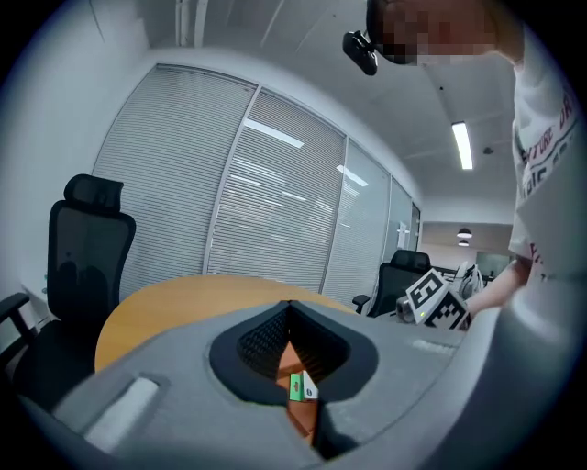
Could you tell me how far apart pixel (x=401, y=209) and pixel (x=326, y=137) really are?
1.96 metres
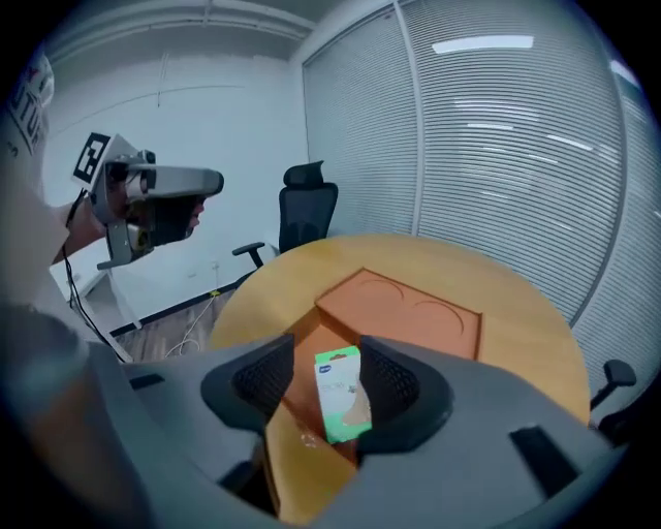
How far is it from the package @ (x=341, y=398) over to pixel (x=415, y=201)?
0.99 metres
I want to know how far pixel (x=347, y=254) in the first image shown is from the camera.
1.53 metres
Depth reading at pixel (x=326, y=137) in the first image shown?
1.33 metres
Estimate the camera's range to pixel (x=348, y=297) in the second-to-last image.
1.60 metres
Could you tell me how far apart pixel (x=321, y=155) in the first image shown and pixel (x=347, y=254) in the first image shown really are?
1.12 metres
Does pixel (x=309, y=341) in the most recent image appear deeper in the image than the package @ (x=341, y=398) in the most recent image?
Yes
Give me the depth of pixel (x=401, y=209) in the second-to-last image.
2.19 metres
